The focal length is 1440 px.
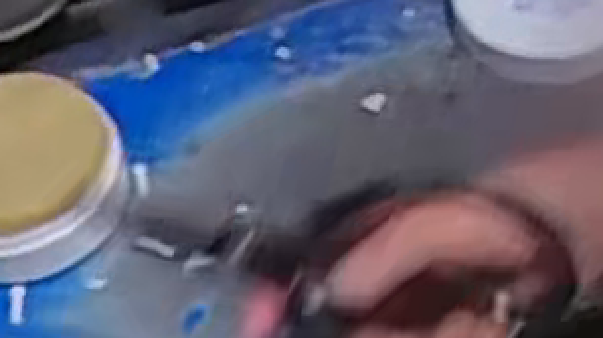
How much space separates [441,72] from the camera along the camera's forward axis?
76.7cm

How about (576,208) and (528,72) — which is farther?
(528,72)

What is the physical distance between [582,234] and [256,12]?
0.332 meters

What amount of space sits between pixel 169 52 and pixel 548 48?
20.9cm

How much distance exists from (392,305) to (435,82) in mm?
275

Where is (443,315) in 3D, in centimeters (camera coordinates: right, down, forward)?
(5.1, 5.3, 51.6)

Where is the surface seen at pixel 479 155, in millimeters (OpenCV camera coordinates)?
(94, -7, 755)

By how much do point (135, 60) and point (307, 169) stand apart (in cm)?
12.4

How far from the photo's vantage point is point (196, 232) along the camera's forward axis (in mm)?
731

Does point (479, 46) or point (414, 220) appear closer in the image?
point (414, 220)

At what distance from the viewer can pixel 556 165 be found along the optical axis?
20.22 inches

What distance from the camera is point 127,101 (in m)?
0.779

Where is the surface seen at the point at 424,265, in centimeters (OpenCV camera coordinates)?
(4.3, 3.4, 50.4)

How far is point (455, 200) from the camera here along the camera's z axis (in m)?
0.500

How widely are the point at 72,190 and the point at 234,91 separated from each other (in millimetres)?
99

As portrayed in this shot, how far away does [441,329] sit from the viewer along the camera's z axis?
503mm

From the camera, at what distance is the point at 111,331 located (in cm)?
69.6

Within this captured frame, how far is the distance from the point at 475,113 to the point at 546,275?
0.820ft

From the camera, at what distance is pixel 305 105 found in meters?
0.762

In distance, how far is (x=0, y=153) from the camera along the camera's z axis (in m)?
0.740
